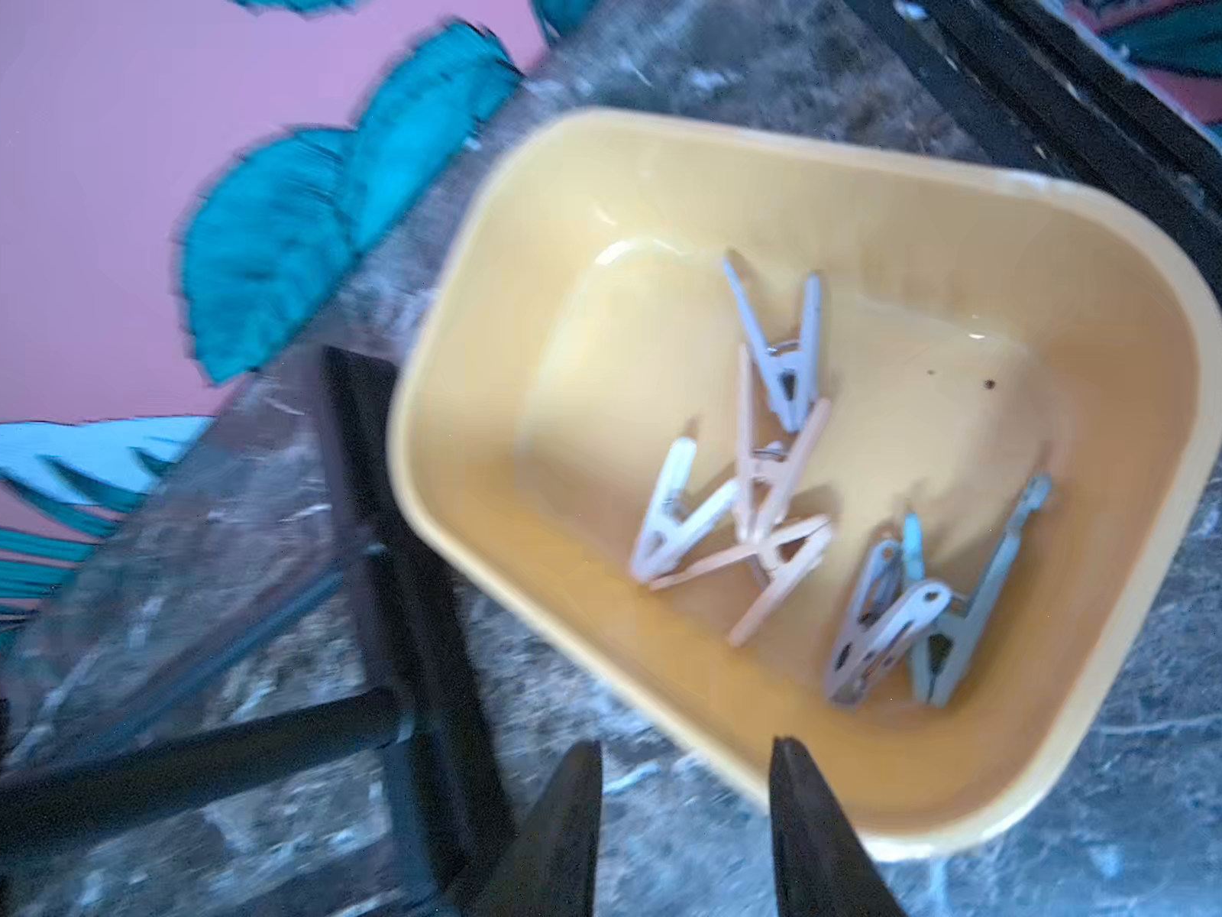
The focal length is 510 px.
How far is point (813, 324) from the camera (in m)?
0.20
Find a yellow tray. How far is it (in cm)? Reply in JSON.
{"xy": [1023, 332], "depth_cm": 16.8}
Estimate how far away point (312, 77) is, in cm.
29.6
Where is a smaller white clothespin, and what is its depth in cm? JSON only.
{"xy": [667, 536], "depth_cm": 21.3}
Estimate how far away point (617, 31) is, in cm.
28.7
